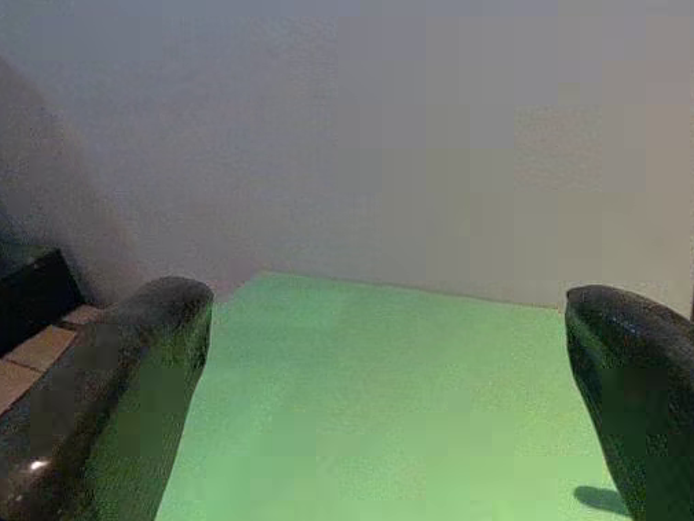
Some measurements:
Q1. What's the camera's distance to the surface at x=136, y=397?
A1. The estimated depth of the surface at x=136, y=397 from the camera is 2.7 inches.

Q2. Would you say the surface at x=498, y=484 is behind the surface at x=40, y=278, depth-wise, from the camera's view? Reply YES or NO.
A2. NO

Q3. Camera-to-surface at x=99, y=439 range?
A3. Seen from the camera, the surface at x=99, y=439 lies at a depth of 2.4 inches.

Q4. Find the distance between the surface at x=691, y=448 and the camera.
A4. The surface at x=691, y=448 is at a depth of 2.6 inches.

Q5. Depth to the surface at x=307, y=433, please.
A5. From where the picture was taken, the surface at x=307, y=433 is about 17.4 inches away.

